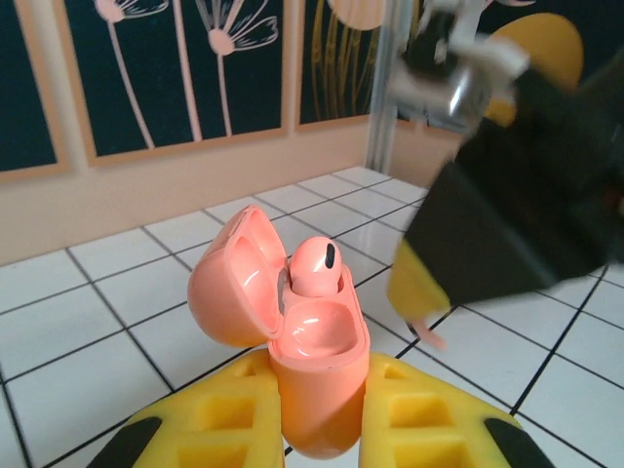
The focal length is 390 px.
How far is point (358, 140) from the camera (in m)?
0.846
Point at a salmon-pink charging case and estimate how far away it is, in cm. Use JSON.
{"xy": [244, 302], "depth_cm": 6.9}
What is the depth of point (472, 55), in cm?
16.0
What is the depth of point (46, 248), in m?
0.487
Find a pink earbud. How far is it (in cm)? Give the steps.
Pixel: (317, 260)
Endpoints: (290, 267), (341, 267)
Span in pixels = 341 - 290 = 51 px
True span ~ 1.5 cm
Depth = focal length * true span / span in pixels = 390 * 1.5 / 51 = 11.5 cm
